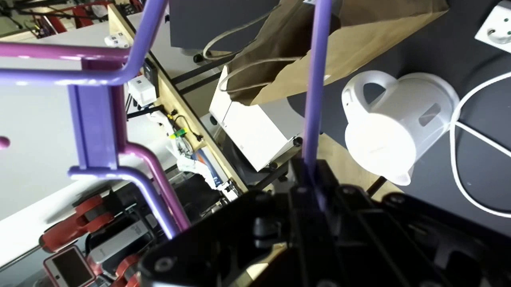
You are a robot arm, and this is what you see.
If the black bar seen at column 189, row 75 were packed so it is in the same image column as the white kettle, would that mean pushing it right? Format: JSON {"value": "yes"}
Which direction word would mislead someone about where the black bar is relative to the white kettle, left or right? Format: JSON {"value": "right"}
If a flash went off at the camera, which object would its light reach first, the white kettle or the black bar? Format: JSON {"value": "the white kettle"}
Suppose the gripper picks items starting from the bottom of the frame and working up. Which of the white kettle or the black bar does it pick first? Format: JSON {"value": "the white kettle"}
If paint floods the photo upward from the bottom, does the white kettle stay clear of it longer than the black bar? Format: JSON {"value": "no"}
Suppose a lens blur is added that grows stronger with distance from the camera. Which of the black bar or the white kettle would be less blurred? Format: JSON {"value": "the white kettle"}
